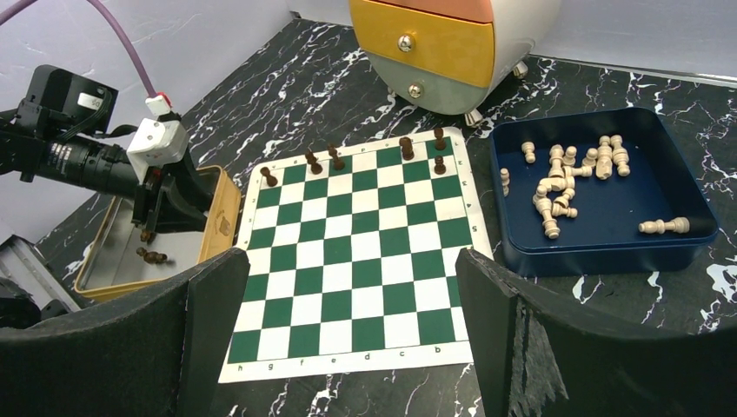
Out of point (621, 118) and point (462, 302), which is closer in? Point (462, 302)
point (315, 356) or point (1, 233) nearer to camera Point (315, 356)
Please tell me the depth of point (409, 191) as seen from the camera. 0.511 m
